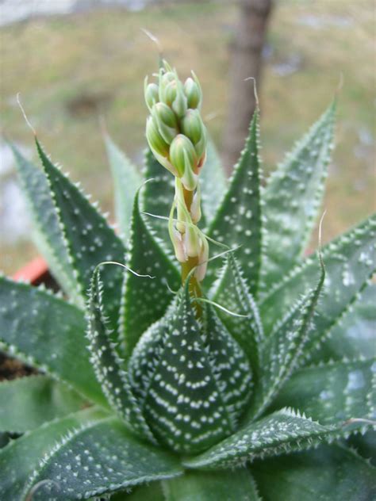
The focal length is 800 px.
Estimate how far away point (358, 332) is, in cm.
29.3
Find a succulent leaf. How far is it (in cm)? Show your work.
Pixel: (86, 236)
Edges: (36, 139), (116, 326)
Apparent size = sqrt((116 - 36)^2 + (326 - 139)^2) = 203 px
Real size ≈ 6.7 cm
Distance from the camera = focal length * real size / apparent size = 800 * 6.7 / 203 = 26.4 cm
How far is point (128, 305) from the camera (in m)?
0.257
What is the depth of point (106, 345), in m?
0.228
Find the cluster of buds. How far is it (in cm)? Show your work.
Pixel: (179, 158)
Edges: (165, 61), (197, 280)
Apparent size = sqrt((197 - 165)^2 + (280 - 61)^2) = 221 px
Real size ≈ 5.4 cm
Distance from the camera = focal length * real size / apparent size = 800 * 5.4 / 221 = 19.5 cm
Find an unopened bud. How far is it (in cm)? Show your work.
Pixel: (158, 144)
Edges: (147, 119), (174, 174)
Apparent size = sqrt((174 - 147)^2 + (174 - 119)^2) = 61 px
Real size ≈ 1.5 cm
Distance from the camera = focal length * real size / apparent size = 800 * 1.5 / 61 = 19.7 cm
